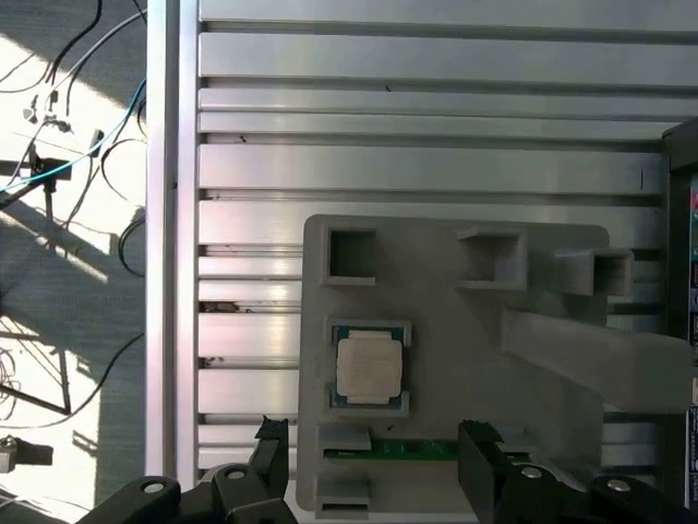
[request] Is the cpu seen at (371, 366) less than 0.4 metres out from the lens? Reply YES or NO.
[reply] YES
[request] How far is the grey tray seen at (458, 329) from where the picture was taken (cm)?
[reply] 30 centimetres
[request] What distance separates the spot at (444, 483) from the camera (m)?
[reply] 0.30 metres
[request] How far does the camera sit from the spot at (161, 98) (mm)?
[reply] 300 millimetres
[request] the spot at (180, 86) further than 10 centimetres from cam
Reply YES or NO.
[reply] YES
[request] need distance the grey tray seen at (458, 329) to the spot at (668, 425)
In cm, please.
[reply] 16 centimetres
